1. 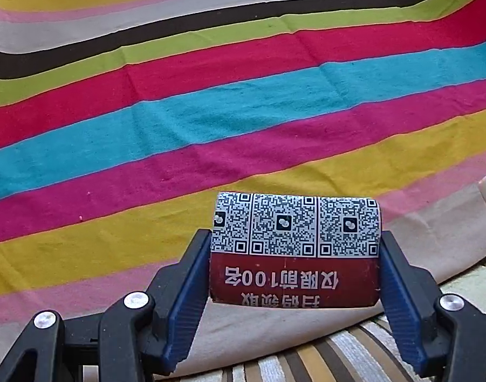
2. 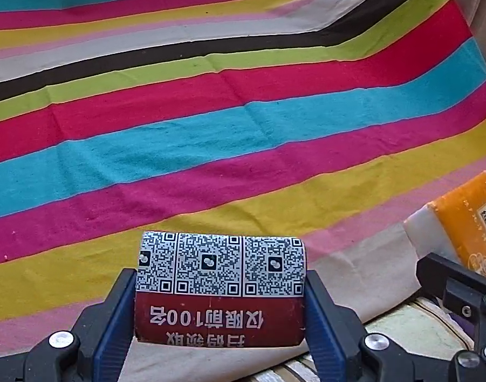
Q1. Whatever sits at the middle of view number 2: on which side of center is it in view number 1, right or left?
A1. right

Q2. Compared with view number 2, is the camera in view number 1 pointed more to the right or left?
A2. left

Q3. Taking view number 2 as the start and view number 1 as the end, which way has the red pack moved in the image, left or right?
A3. right

